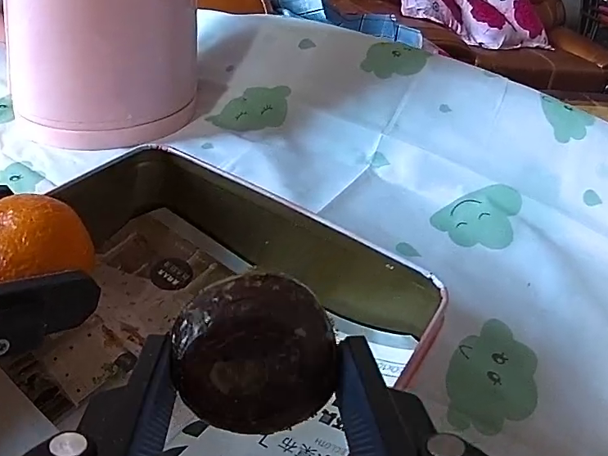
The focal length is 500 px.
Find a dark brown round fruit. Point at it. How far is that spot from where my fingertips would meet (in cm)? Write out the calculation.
Where the fingertips would meet: at (256, 359), depth ≈ 12.9 cm
Dark brown round fruit: at (253, 341), depth ≈ 10.9 cm
Ahead = object depth - fingertip depth = 10.9 - 12.9 = -2.0 cm
Right of the fingertips ≈ -0.1 cm
Down from the fingertips ≈ -1.0 cm
Total distance = √(ahead² + right² + down²) = √((-2.0)² + (-0.1)² + (-1.0)²) = 2.2 cm
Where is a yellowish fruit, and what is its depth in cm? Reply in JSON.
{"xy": [16, 237], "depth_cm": 13.6}
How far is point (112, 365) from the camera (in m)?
0.181
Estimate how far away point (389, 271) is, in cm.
18.2
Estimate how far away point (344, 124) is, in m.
0.336
